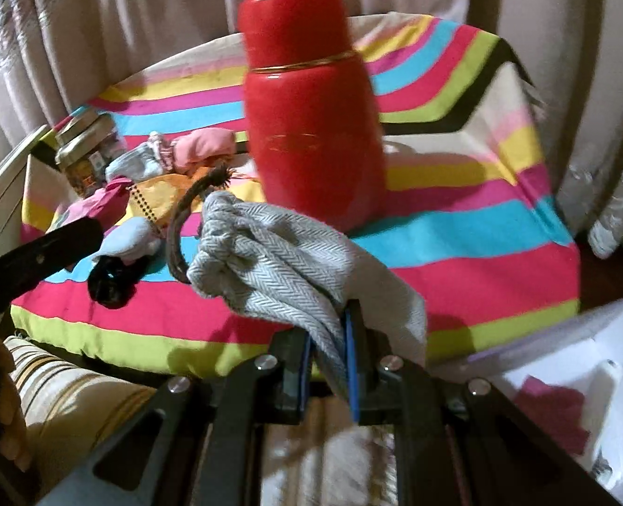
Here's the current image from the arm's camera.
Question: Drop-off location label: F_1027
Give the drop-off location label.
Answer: F_1027

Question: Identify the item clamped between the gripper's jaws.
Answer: It is a piece of grey fabric that looks like a small cloth bag.

Question: Does the point at (x=145, y=146) lie beyond 900 millimeters of the camera?
Answer: no

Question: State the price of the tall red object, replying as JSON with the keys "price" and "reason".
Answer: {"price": null, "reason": "The photo doesn't show what it cost, so I can't tell."}

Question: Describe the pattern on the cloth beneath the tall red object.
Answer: Multicoloured stripes

Question: Hey, which is nearer the camera, the grey herringbone drawstring bag at pixel (x=280, y=263) or the point at (x=144, y=139)? Reply in plain English.
Answer: In the comparison between the grey herringbone drawstring bag at pixel (x=280, y=263) and the point at (x=144, y=139), the closer to the camera is the grey herringbone drawstring bag at pixel (x=280, y=263).

